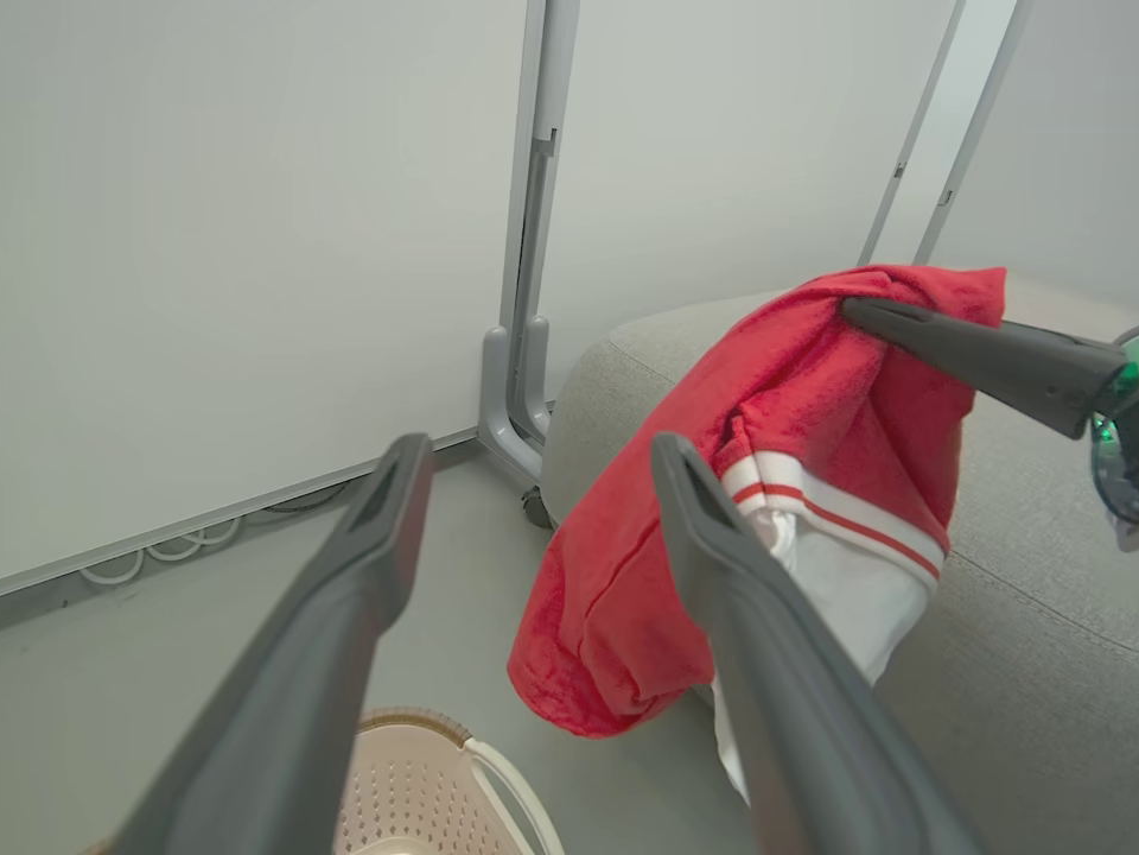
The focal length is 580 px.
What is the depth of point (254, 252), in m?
0.569
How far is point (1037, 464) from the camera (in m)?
0.413
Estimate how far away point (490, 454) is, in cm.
97.4
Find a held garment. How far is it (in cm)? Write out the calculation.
Location: (810, 405)
Endpoints: (661, 402), (920, 614)
Span in the image = √((920 - 661)² + (614 - 402)²) = 335 px
Real span ≈ 12.1 cm
Distance from the camera = focal length · real span / span in the image = 580 · 12.1 / 335 = 20.9 cm
